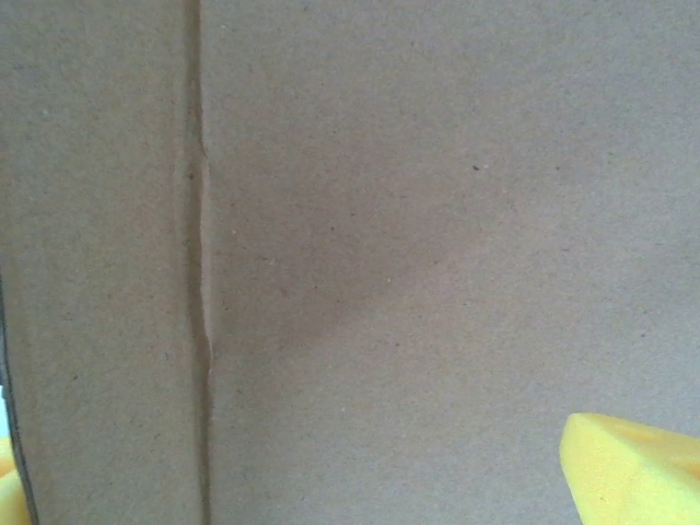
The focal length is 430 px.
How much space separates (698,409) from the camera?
5.15 inches

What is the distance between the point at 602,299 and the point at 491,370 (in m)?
0.040

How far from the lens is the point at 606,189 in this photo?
5.04 inches

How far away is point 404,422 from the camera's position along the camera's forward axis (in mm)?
133

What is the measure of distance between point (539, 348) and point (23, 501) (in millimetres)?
127

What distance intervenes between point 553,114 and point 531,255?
42mm

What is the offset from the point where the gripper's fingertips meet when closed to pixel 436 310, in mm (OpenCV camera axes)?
(25, -23, 35)

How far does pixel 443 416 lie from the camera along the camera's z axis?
0.435 ft

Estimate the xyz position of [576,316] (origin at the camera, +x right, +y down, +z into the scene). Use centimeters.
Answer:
(6.9, 1.5, 13.1)

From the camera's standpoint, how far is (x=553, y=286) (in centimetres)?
13.0

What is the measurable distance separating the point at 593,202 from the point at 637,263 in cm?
2.3

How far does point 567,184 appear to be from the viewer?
0.417 feet

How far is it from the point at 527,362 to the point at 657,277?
4.8cm

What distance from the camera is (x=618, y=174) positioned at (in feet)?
0.419

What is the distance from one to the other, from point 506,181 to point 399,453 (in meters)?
0.089

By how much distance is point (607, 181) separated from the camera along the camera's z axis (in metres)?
0.128

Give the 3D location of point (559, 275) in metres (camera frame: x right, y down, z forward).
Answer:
(0.063, 0.003, 0.129)

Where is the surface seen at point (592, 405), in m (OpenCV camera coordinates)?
(0.076, 0.043, 0.133)

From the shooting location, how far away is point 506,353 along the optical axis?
0.131 m

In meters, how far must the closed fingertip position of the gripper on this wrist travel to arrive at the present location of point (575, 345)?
0.080
